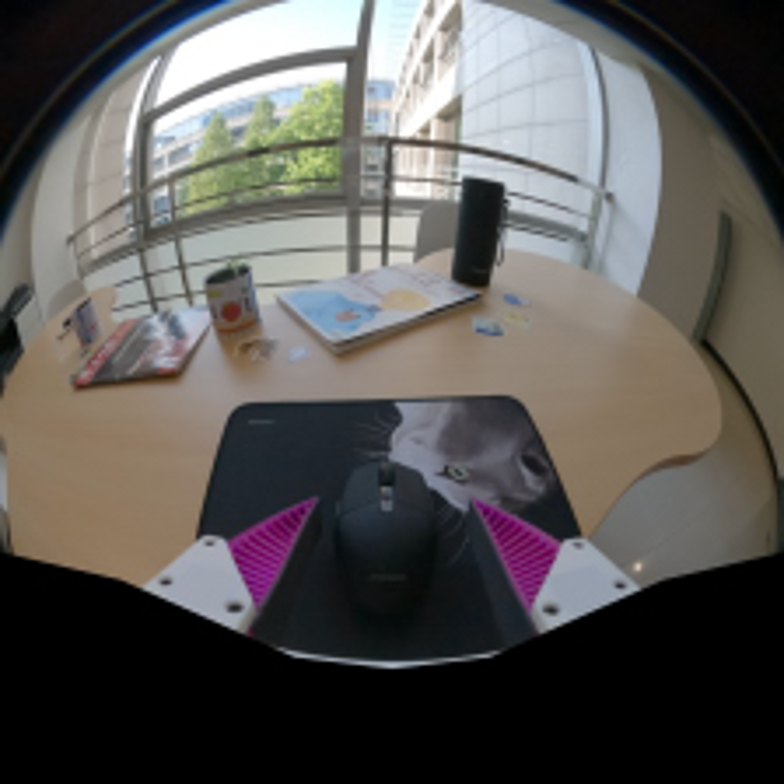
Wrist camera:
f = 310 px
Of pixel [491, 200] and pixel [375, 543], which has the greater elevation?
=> pixel [491, 200]
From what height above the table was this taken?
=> 211 mm
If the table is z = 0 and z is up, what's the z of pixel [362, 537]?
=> 41 mm
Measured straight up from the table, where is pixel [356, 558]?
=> 37 mm
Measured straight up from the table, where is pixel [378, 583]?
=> 35 mm
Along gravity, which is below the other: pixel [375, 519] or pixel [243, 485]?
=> pixel [243, 485]
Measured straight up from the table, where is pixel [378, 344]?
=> 0 mm
